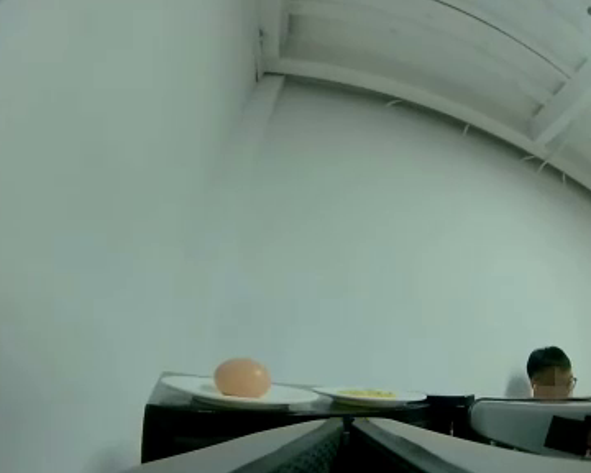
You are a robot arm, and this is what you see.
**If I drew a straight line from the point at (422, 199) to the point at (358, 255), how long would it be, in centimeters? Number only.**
52.6

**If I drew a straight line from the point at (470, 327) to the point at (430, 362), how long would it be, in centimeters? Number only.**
29.0

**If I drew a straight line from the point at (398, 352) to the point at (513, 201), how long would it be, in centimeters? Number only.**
135.4

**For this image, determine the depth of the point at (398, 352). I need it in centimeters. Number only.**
91.0

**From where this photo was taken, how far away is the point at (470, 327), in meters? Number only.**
0.950

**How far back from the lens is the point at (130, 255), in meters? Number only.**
0.663

